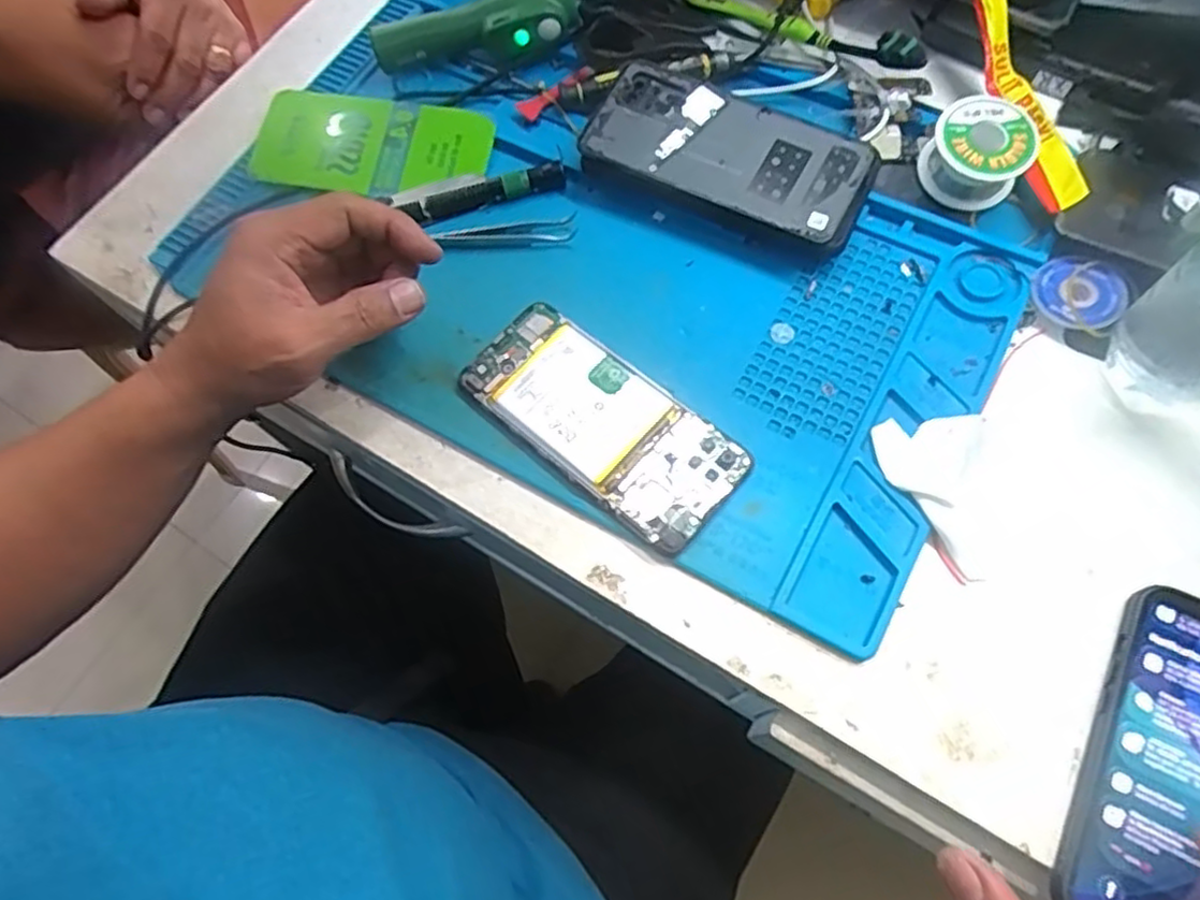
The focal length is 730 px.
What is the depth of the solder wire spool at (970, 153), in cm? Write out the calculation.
Opposite edges: (1008, 101), (950, 209)
Real size across the line of sight ~ 6.9 cm
Size in the image = sqrt((1008 - 950)**2 + (209 - 101)**2) = 123 px
Distance = focal length * real size / size in the image = 730 * 6.9 / 123 = 41.0 cm
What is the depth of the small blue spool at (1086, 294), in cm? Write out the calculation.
Opposite edges: (1030, 294), (1130, 294)
Real size across the line of sight ~ 5.4 cm
Size in the image = 1130 - 1030 = 100 px
Distance = focal length * real size / size in the image = 730 * 5.4 / 100 = 39.4 cm
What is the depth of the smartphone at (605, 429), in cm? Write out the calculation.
Opposite edges: (498, 335), (713, 512)
Real size across the line of sight ~ 14.9 cm
Size in the image = sqrt((713 - 498)**2 + (512 - 335)**2) = 278 px
Distance = focal length * real size / size in the image = 730 * 14.9 / 278 = 39.1 cm
